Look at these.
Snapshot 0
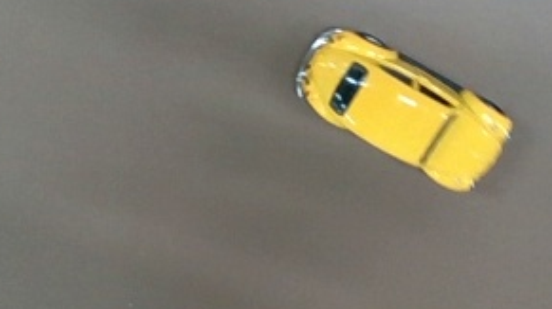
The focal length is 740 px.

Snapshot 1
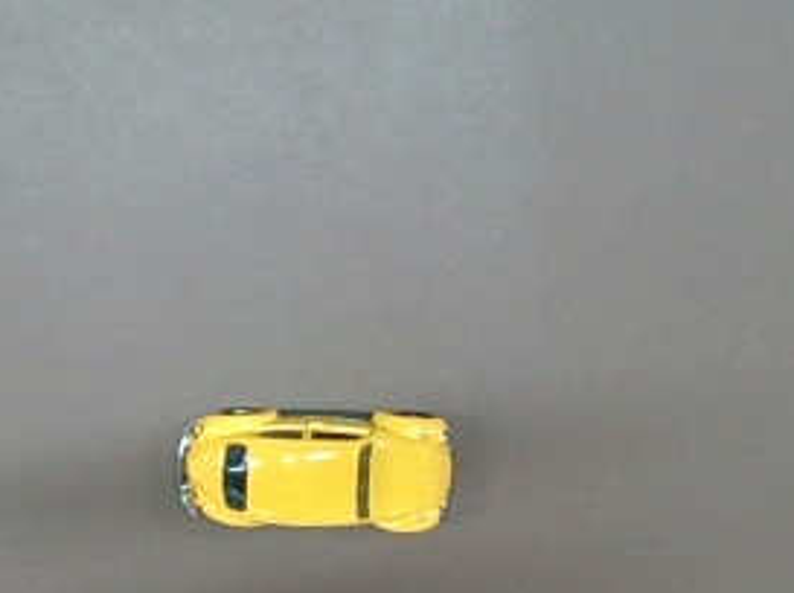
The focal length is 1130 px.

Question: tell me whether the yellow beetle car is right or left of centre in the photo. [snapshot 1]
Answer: left

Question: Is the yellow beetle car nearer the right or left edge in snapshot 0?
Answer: right

